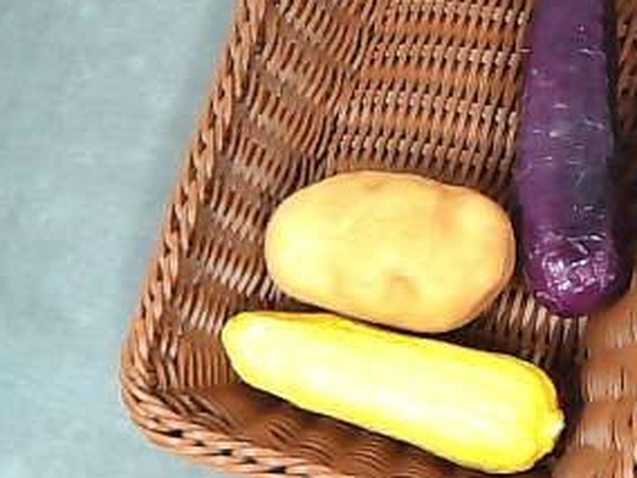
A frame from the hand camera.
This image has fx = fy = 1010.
How far away does the spot at (25, 445) sit from the point where this was shot? Reply in plain English.
Answer: 439 millimeters.
please estimate depth for the spot at (232, 418)
Reply in plain English.
Answer: Maybe 369 millimeters.
Given the spot at (144, 169) and the spot at (595, 438), return the one closer to the camera. Reply in plain English.
Answer: The spot at (595, 438), I think.
